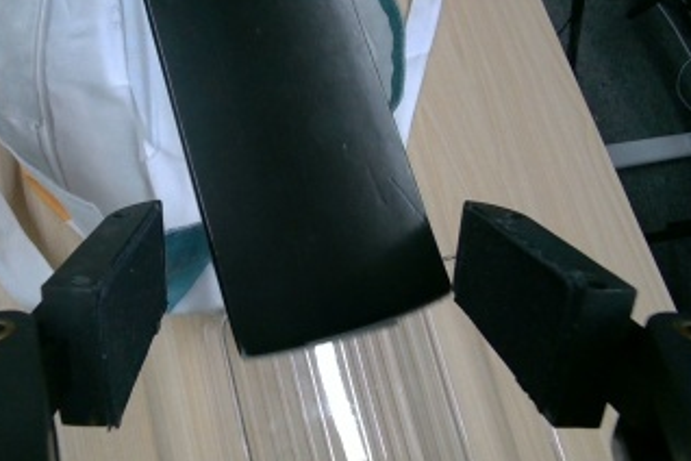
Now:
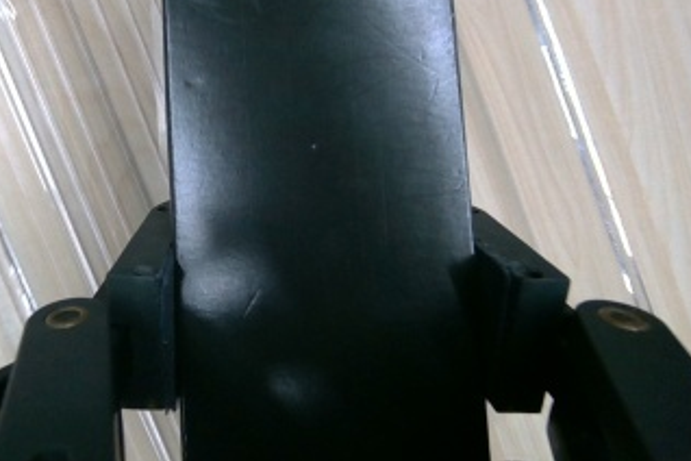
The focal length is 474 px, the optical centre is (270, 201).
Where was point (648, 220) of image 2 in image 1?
out of view
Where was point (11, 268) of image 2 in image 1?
out of view
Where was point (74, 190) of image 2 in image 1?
out of view
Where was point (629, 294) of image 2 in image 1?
out of view
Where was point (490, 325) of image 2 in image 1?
on the gripper
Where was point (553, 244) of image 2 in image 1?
out of view
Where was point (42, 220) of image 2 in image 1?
out of view
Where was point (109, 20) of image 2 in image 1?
[285, 378]
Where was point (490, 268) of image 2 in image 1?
on the gripper
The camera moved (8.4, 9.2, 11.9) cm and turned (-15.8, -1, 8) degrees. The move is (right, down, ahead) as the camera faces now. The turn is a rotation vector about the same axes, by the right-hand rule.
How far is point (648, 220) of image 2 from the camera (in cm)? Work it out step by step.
In image 1: out of view, so can't triangulate
Depth: about 23.7 cm
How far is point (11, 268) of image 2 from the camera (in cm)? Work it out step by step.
In image 1: out of view, so can't triangulate
Depth: about 16.9 cm
